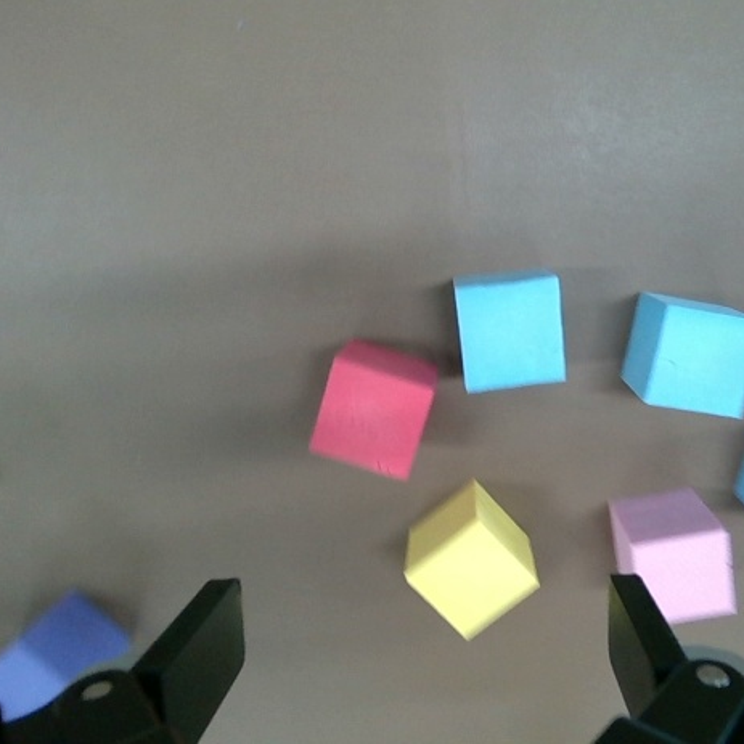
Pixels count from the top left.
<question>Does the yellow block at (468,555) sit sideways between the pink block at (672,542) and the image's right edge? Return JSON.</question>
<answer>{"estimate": "no"}</answer>
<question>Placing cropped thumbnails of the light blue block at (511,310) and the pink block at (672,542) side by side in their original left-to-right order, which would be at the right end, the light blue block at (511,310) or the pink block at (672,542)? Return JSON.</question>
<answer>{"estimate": "the pink block"}</answer>
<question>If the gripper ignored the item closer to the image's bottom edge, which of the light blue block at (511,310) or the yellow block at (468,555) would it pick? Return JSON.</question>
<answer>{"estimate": "the light blue block"}</answer>
